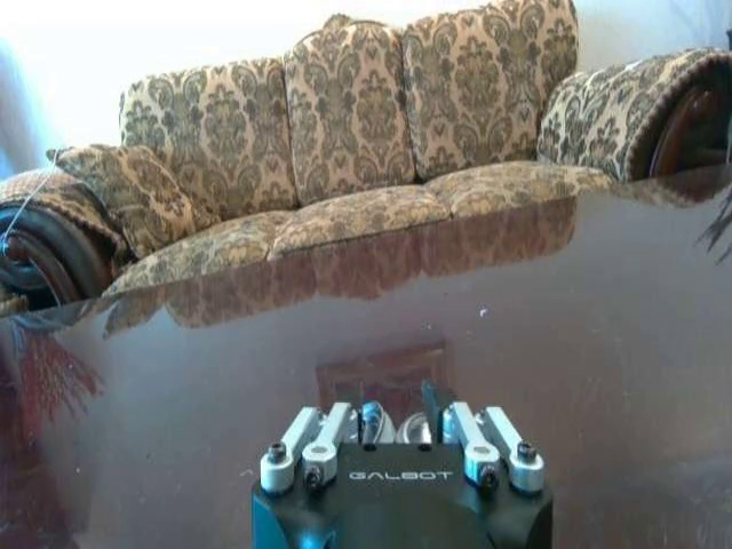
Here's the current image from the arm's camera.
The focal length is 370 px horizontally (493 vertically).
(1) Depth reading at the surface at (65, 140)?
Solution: Relative to the camera, the surface at (65, 140) sits at a depth of 186.9 centimeters.
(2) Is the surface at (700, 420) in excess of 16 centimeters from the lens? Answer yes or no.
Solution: yes
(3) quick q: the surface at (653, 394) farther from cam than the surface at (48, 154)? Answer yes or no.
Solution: no
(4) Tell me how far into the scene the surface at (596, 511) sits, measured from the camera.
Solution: The camera is separated from the surface at (596, 511) by 18.9 centimeters.
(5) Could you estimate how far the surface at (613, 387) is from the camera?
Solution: Relative to the camera, the surface at (613, 387) sits at a depth of 27.2 centimeters.
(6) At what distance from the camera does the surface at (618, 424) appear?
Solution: From the viewpoint of this photo, the surface at (618, 424) is 24.1 centimeters away.
